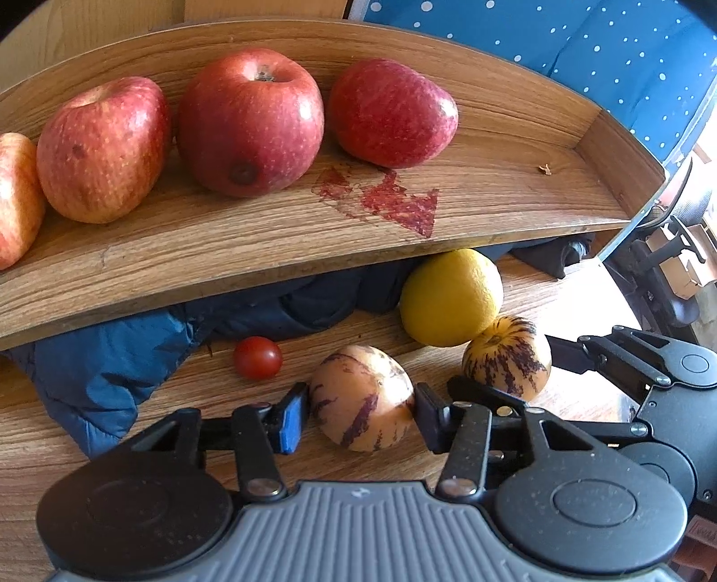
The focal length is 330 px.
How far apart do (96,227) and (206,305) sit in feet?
0.219

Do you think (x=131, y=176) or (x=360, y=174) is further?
(x=360, y=174)

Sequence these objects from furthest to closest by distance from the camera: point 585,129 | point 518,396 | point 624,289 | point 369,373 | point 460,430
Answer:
point 624,289 > point 585,129 > point 518,396 > point 369,373 > point 460,430

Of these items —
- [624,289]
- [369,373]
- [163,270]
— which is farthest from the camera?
[624,289]

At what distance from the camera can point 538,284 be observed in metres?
0.253

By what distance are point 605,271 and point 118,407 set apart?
439 mm

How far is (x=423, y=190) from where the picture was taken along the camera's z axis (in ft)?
0.554

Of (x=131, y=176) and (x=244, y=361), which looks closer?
(x=131, y=176)

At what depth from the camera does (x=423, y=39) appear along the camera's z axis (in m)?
0.146

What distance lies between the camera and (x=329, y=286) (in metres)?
0.171

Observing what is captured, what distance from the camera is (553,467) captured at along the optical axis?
60 mm

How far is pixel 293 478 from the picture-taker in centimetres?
14.6

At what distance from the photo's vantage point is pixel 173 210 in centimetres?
12.5

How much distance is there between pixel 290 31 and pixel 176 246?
0.122 meters

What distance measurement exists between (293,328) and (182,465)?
0.383ft

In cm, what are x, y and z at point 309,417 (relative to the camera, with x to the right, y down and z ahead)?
(-2.6, 5.5, 16.2)

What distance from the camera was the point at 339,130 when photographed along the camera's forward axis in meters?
0.148

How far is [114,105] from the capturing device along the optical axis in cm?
7.8

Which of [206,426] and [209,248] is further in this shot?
[209,248]

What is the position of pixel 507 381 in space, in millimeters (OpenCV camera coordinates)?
(75, 37, 155)

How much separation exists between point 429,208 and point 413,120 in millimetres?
47

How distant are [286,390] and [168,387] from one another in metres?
0.065

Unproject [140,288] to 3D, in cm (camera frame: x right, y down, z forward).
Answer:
(-8.4, -0.8, 10.6)
